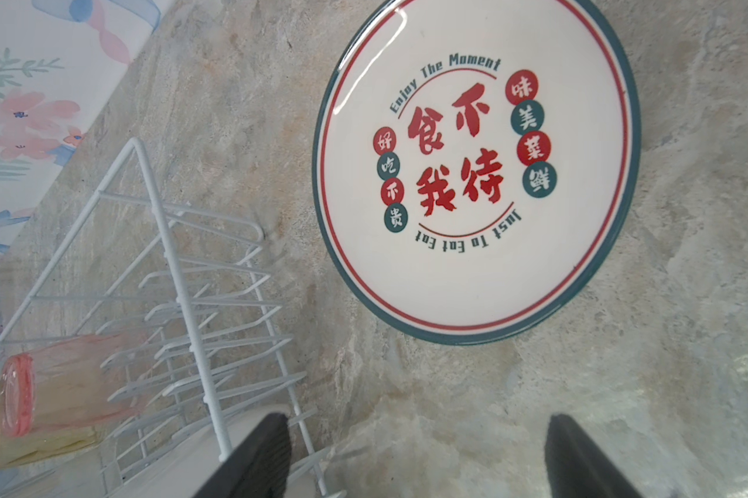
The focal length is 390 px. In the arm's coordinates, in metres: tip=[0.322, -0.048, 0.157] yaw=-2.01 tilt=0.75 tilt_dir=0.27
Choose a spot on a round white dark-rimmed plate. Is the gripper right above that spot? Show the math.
Round white dark-rimmed plate: pixel (480, 131)
Where the gripper would land: (547, 326)
Offset right in the picture ≈ -0.032 m
Offset up in the picture ≈ 0.104 m
Picture right, in the arm's axes = (cos(yaw), sin(yaw)) = (cos(-2.01), sin(-2.01)) = (-0.425, -0.905)
Picture up, in the arm's axes = (-sin(yaw), cos(yaw)) = (0.905, -0.425)
Move = offset right × picture right + offset up × picture up = -0.032 × (-0.425, -0.905) + 0.104 × (0.905, -0.425) = (0.108, -0.015) m
Target = tip + move = (0.322, -0.048) + (0.108, -0.015) = (0.430, -0.063) m
Distance to move = √(0.108² + (-0.015)²) = 0.109 m
Lined up (within 0.02 m)? 0.109 ≥ 0.02, so no
